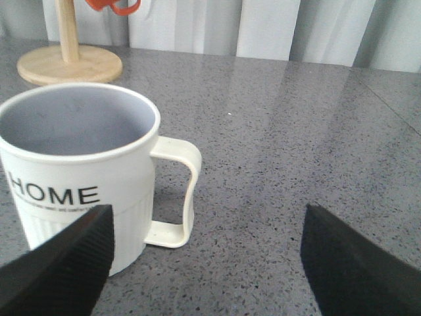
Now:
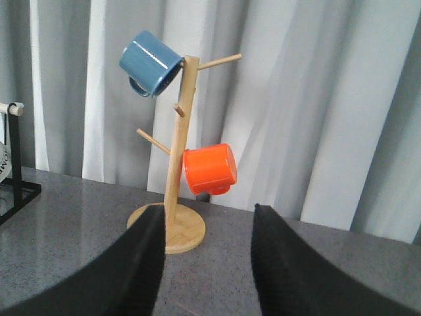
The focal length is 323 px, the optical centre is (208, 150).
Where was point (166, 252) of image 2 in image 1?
on the gripper
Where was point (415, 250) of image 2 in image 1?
[355, 71]
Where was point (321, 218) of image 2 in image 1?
[258, 50]
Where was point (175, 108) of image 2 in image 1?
out of view
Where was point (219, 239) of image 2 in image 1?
[140, 74]
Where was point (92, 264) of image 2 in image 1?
on the gripper
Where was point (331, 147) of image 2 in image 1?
out of view
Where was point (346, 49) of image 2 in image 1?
out of view
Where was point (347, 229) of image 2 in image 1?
[286, 59]
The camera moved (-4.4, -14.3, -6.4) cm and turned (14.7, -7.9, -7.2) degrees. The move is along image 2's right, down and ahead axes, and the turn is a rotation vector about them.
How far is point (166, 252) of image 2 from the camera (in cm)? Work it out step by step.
Same point in image 1: it moves with the camera, so can't triangulate
Depth ≈ 8.2 cm
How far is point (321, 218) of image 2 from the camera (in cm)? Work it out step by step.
Same point in image 1: (258, 50)
Lens distortion: small
With the camera's turn undone = (258, 50) rotated by (-14.7, 7.9, 7.2) degrees = (309, 144)
Disparity in y = 144 - 218 = -74 px
Pixels from centre = 144 - 150 = -6 px
Depth = (focal length × move down - pixels from centre × move ahead) / disparity = (323 × (-14.3) - (-6) × (-6.4)) / (-74) = (-4618.9 - 38.4) / (-74) = -4657.3 / (-74) = 62.9 cm
